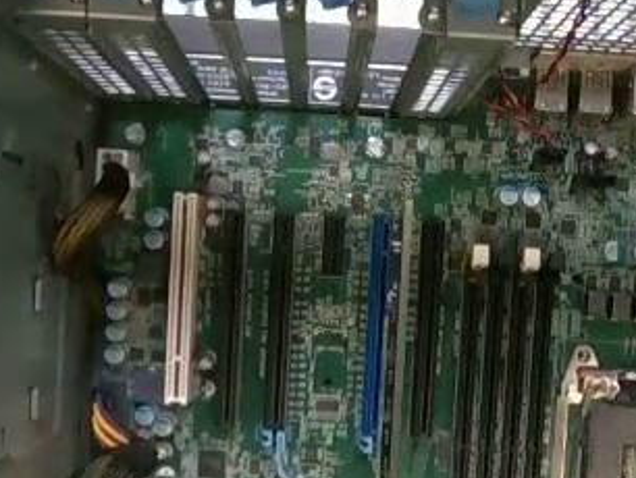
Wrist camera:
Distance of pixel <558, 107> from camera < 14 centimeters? no
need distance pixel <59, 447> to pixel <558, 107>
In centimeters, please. 24.0 centimeters
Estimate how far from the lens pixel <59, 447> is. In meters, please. 0.309 meters
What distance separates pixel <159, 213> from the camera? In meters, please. 0.341 meters
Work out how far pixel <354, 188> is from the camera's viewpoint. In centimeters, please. 34.7 centimeters
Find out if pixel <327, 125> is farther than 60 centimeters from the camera no
